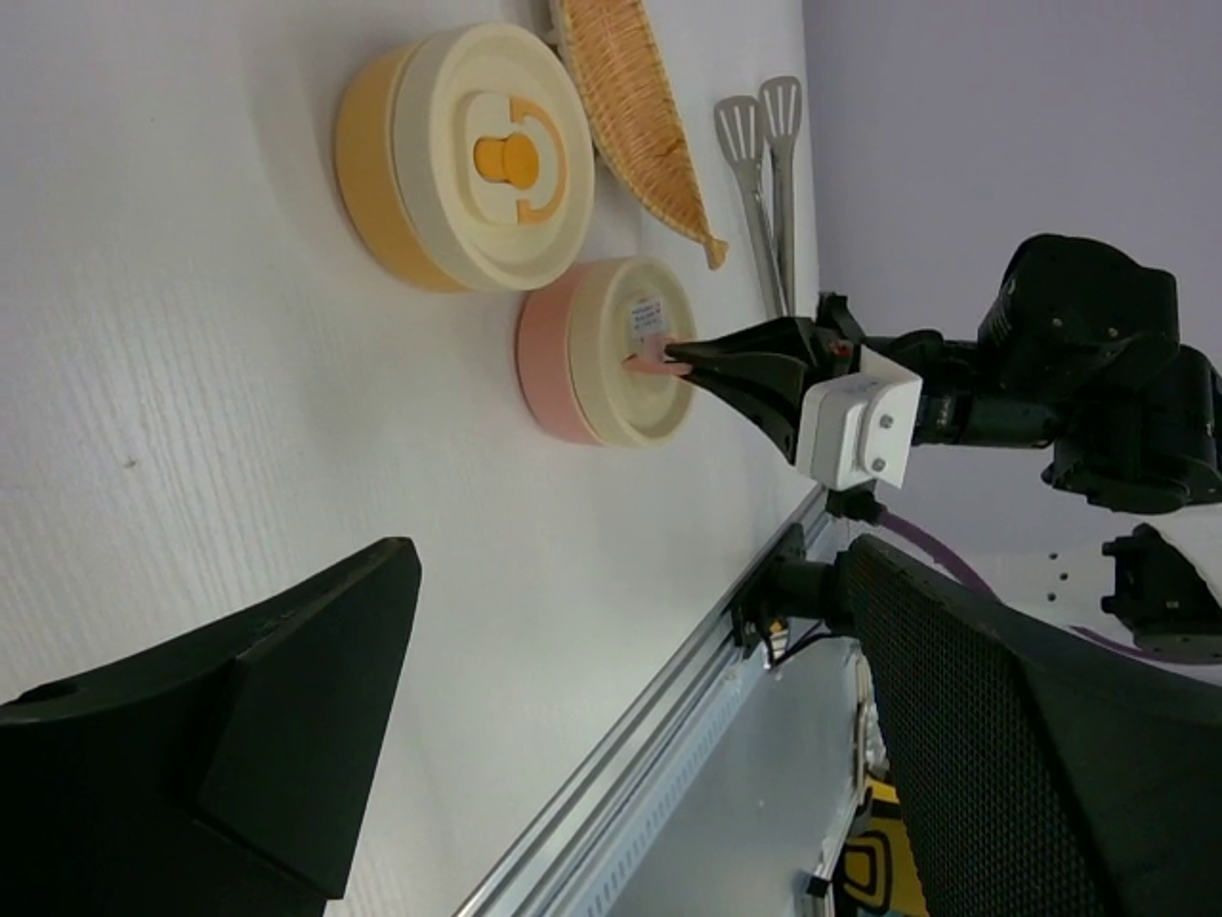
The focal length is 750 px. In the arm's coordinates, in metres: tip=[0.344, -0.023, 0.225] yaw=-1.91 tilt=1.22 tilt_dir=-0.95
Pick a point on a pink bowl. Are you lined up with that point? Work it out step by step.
Pink bowl: at (545, 377)
Spot straight below the gripper: (131, 516)
Error right in the picture ~ 0.211 m
Error up in the picture ~ 0.069 m
Picture right, in the arm's axes = (cos(yaw), sin(yaw)) = (cos(-1.91), sin(-1.91)) = (-0.333, -0.943)
Picture up, in the arm's axes = (-sin(yaw), cos(yaw)) = (0.943, -0.333)
Move = error right * picture right + error up * picture up = 0.211 * (-0.333, -0.943) + 0.069 * (0.943, -0.333) = (-0.005, -0.222) m
Target = tip + move = (0.344, -0.023) + (-0.005, -0.222) = (0.339, -0.245) m
Distance to move = sqrt((-0.005)**2 + (-0.222)**2) = 0.222 m
Lined up (within 0.02 m)? 0.222 >= 0.02, so no
